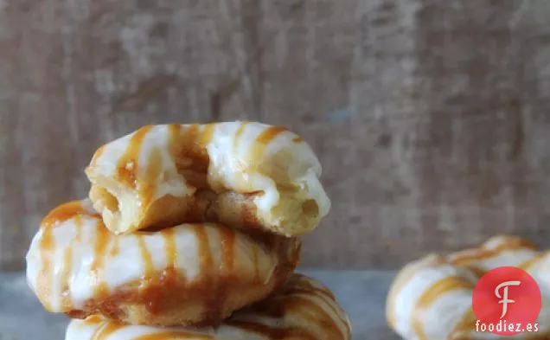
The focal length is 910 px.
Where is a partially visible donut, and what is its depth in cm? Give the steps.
Position in the image: (151, 270)
Edge pixels: (27, 265), (291, 272)
Size in the image = sqrt((291 - 27)^2 + (272 - 265)^2) = 264 px
Actual size: about 8.2 cm
Distance = focal length * actual size / size in the image = 910 * 8.2 / 264 = 28.3 cm
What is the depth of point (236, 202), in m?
0.289
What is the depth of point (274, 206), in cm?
28.0
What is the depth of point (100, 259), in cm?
28.1
